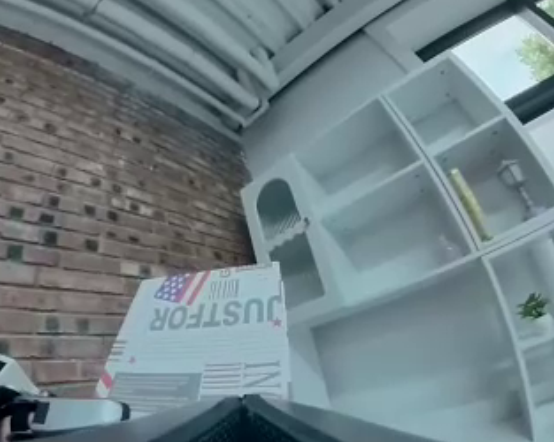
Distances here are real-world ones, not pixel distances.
distance pixel column 271, row 209 to pixel column 429, row 411	99.3 centimetres
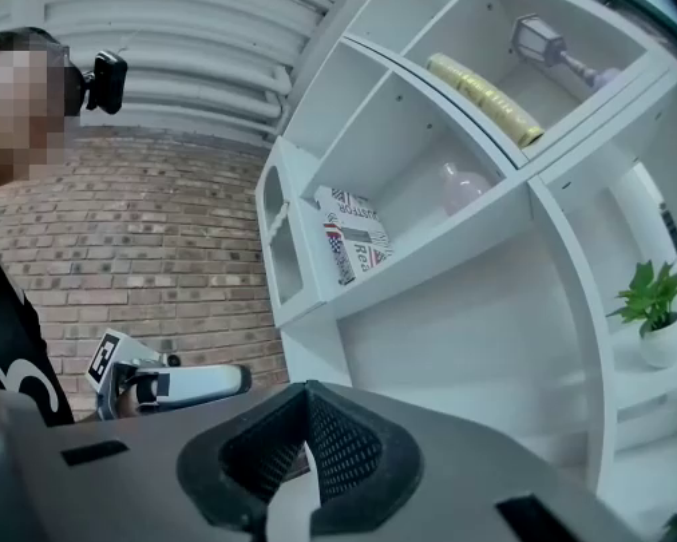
distance pixel column 345, row 459 to pixel column 414, row 196	60.2 centimetres
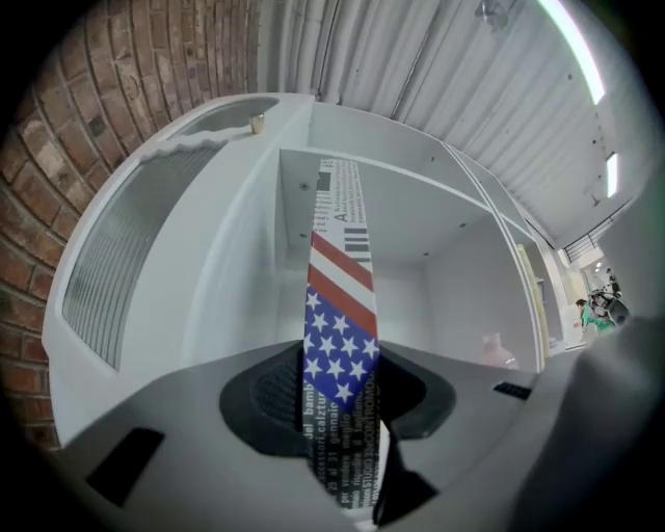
distance pixel column 247, row 155 to pixel column 352, row 297	16.2 centimetres
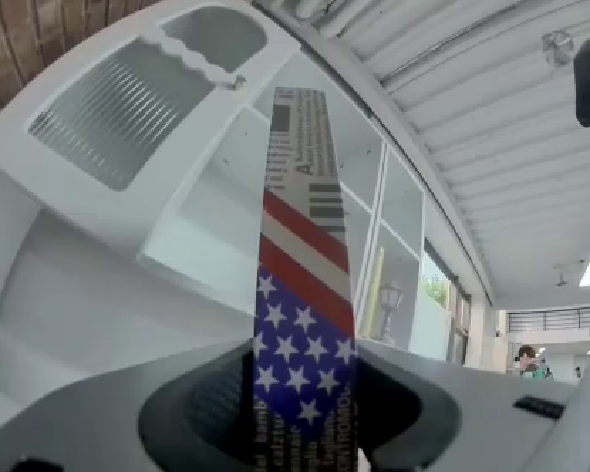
distance pixel column 397, row 240 to pixel column 174, row 54	68.1 centimetres
